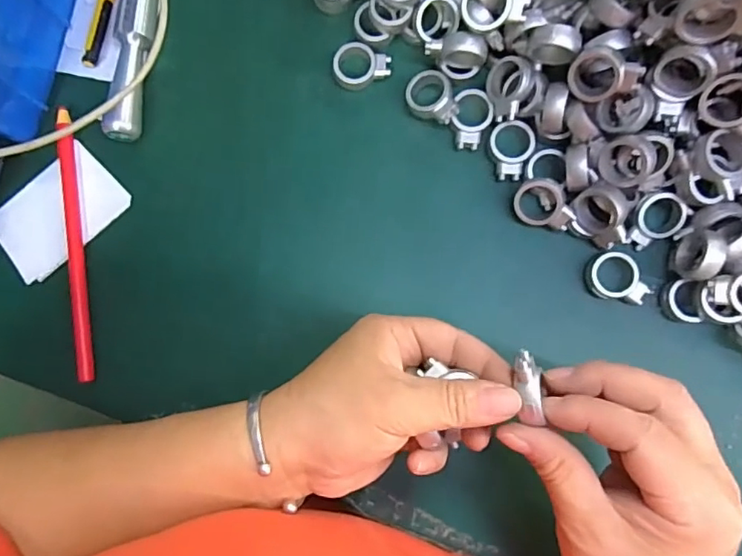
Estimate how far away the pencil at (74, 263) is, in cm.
33.0
